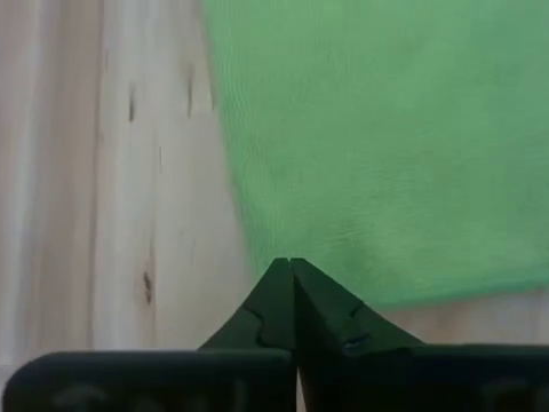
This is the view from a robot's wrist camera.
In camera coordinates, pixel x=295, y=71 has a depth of 15.7cm.
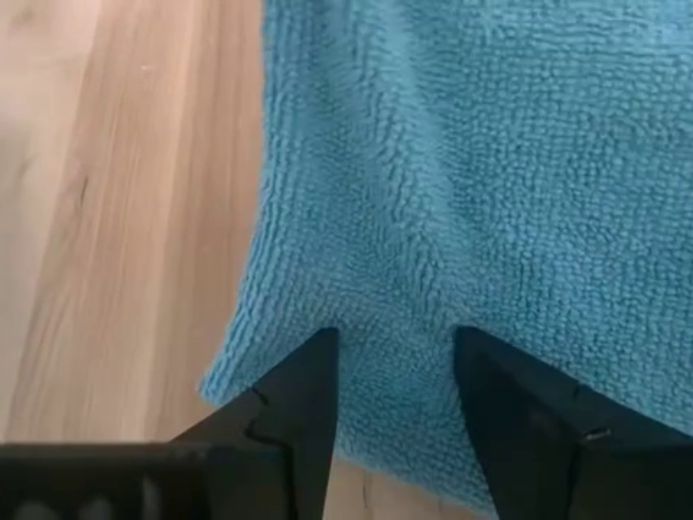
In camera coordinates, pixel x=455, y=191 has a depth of 10.7cm.
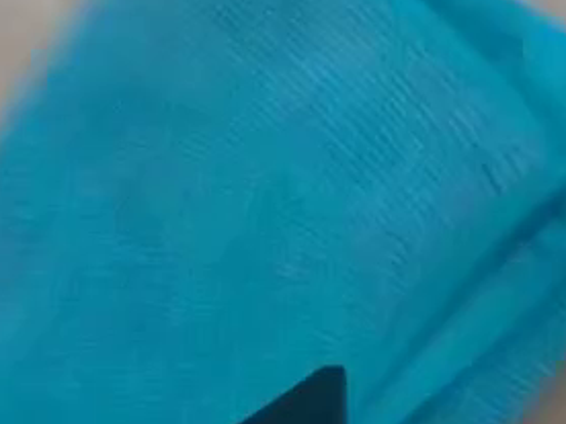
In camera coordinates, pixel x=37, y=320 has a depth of 17.3cm.
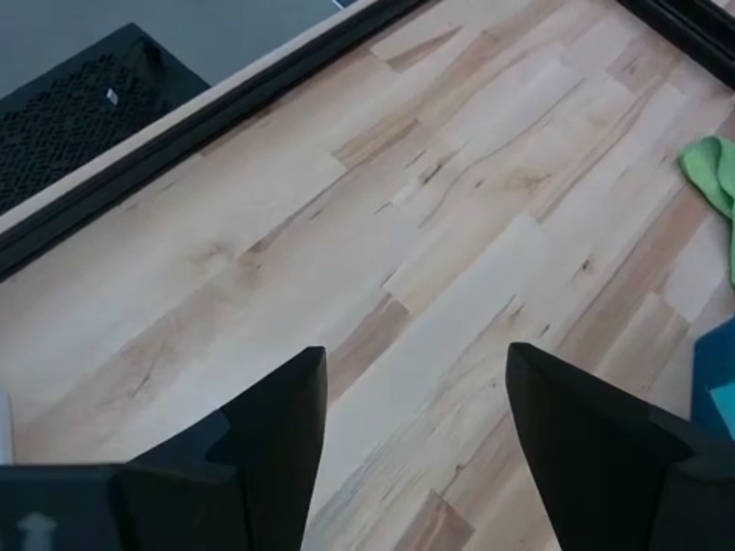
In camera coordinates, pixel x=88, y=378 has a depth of 33.5cm.
